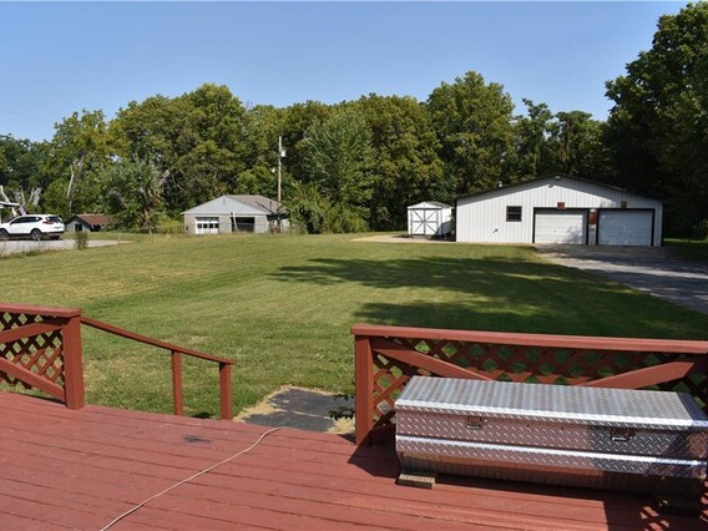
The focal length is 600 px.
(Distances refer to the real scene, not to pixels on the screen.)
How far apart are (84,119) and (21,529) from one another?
248ft

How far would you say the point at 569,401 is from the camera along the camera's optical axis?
327 centimetres

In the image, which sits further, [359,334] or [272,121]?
[272,121]

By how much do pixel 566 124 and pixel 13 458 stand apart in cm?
5851

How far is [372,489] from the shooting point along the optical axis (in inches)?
133

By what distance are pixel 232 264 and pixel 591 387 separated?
61.5ft

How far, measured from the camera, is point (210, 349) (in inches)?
365

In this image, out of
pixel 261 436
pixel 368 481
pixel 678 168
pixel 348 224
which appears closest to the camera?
pixel 368 481

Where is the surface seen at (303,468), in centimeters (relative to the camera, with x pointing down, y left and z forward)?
(126, 31, 369)

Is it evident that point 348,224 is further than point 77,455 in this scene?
Yes

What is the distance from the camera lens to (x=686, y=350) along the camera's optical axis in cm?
341

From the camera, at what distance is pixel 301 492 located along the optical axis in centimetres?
333

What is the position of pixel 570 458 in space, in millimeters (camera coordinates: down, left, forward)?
(1007, -1130, 3129)

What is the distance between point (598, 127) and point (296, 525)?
5605 centimetres

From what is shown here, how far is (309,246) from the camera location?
30.4 metres

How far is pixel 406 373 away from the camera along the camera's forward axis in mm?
4051

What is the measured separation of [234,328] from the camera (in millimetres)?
10884

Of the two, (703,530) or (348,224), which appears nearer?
(703,530)

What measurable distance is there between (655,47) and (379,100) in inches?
1139

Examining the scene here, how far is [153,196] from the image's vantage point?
1716 inches

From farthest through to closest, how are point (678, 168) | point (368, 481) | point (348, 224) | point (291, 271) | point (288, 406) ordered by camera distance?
point (348, 224), point (678, 168), point (291, 271), point (288, 406), point (368, 481)

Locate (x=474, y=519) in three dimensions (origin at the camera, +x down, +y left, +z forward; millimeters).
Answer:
(1278, -606, 3011)

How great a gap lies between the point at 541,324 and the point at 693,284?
8.70 m
